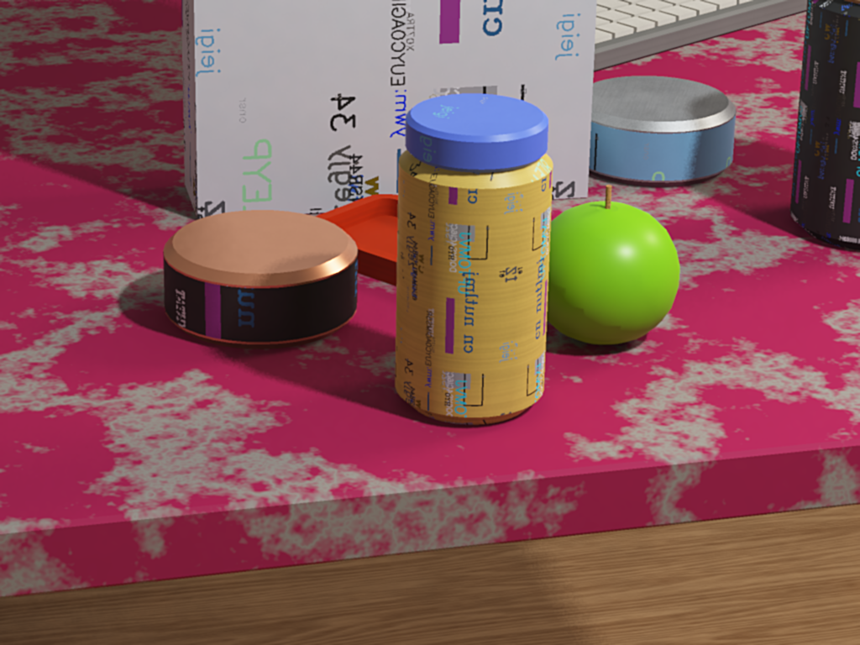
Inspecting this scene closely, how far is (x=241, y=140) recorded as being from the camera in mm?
1190

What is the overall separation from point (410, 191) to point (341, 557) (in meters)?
0.14

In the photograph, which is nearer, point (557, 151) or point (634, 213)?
point (634, 213)

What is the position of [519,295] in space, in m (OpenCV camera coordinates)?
(0.035, -0.011, 0.974)

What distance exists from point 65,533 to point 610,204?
29.0 cm

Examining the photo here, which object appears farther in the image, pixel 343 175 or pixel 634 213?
pixel 343 175

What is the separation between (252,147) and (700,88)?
254mm

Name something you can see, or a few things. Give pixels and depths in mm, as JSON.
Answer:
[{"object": "can", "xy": [659, 131], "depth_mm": 1243}]

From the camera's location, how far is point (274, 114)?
118.8 centimetres

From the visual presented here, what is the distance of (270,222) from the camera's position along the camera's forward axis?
3.619 ft

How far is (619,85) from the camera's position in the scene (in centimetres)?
130.0

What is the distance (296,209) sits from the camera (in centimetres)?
121.0

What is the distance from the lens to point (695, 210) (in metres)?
1.23

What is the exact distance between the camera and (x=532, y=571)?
2.14 m

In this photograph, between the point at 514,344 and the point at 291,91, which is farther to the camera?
the point at 291,91

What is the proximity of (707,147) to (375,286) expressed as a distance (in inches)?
8.68

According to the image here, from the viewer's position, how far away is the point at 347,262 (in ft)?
3.51

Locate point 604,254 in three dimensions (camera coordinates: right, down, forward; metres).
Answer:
(0.073, -0.029, 1.038)
